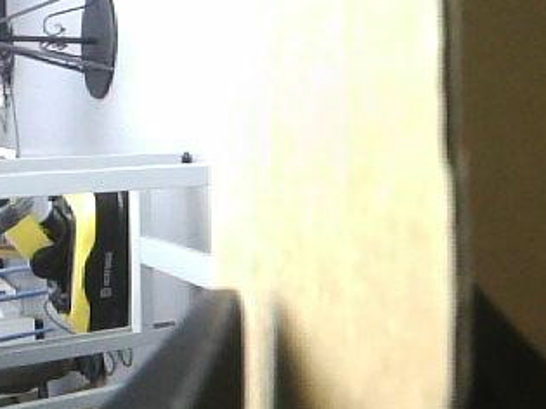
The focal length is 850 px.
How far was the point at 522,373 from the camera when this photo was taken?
91mm

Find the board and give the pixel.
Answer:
[340, 97]

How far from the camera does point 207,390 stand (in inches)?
3.69

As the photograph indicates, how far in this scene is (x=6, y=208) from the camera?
98.17 inches

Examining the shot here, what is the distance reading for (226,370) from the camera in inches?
4.05

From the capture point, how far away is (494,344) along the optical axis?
9.7 cm
